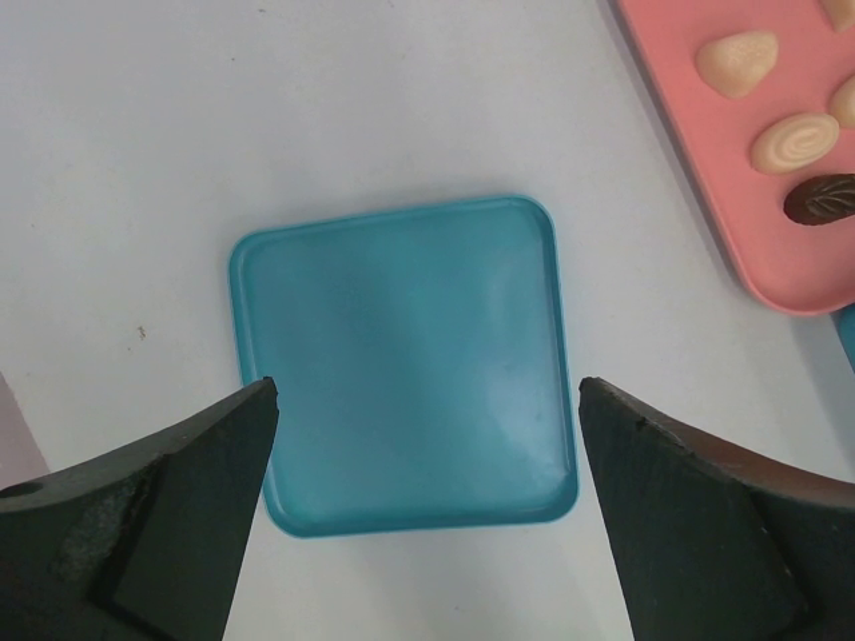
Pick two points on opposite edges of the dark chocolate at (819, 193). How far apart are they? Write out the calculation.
Physical size ~ 2.3 cm
Endpoints: (819, 176), (819, 223)
Apparent size = 223 - 176 = 47 px
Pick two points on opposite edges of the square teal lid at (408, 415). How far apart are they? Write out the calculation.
Physical size ~ 19.0 cm
Endpoints: (386, 212), (421, 528)
Apparent size = sqrt((421 - 386)**2 + (528 - 212)**2) = 318 px
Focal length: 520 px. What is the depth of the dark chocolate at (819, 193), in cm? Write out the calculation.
Depth = focal length * physical size / apparent size = 520 * 2.3 / 47 = 25.4 cm
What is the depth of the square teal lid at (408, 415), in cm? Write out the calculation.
Depth = focal length * physical size / apparent size = 520 * 19.0 / 318 = 31.1 cm
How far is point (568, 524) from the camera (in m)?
0.313
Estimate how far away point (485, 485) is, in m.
0.312
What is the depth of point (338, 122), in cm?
29.2
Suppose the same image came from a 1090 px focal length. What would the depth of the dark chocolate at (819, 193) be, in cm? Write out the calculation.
Depth = focal length * physical size / apparent size = 1090 * 2.3 / 47 = 53.3 cm
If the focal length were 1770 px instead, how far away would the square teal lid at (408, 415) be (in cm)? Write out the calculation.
Depth = focal length * physical size / apparent size = 1770 * 19.0 / 318 = 105.8 cm
